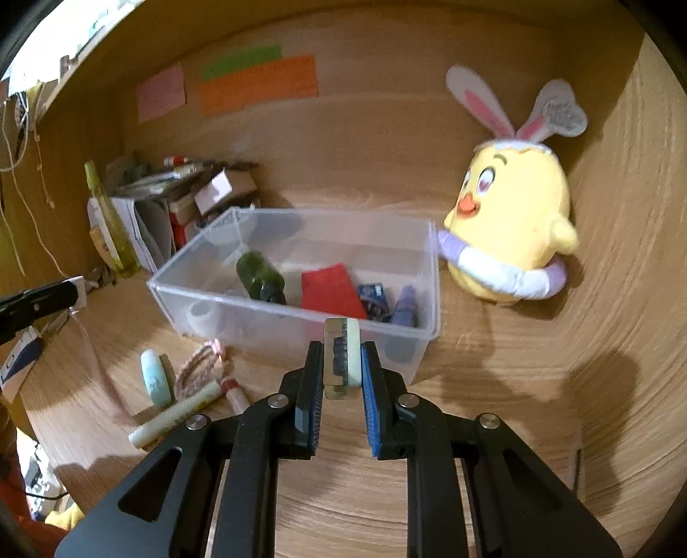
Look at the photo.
Less than 10 centimetres between the lens and the mint tube near (153,378)? True or false?
False.
how far is pixel (162,233) from the red-capped stick near (234,393) in real life
Best guess: 29.1 centimetres.
Measure how much further back the cream stick near (174,415) is relative to the small pale green flat block near (342,359).
Just about 5.9 centimetres.
What's the spatial distance between the green bottle near (260,279) and the small pale green flat block near (342,359)?
17.4 centimetres or so.
Is the distance from the camera to the red-capped stick near (234,393) greater than the distance to the green bottle near (260,279)? True or false?
False.
How far back from pixel (527,149) is the red box near (331,288) along the optical axis?
Roughly 10.9 centimetres.
